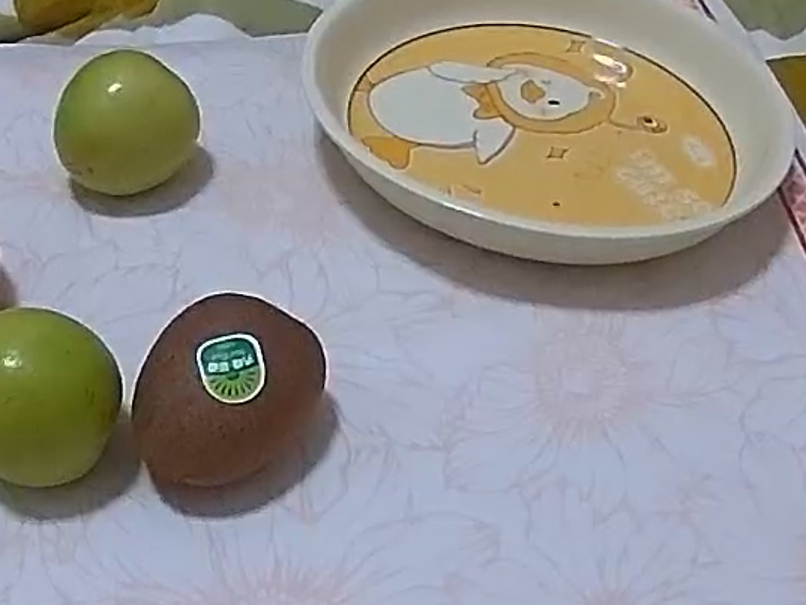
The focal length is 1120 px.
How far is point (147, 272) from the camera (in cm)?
40.0
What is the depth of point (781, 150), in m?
0.399
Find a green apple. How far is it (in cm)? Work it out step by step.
Position in the image: (36, 388)
Edges: (6, 480), (61, 315)
Size in the image = sqrt((61 - 6)^2 + (480 - 315)^2) = 174 px
Actual size ≈ 5.1 cm
Distance from the camera = focal length * actual size / size in the image = 1120 * 5.1 / 174 = 32.8 cm
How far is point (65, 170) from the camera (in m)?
0.413
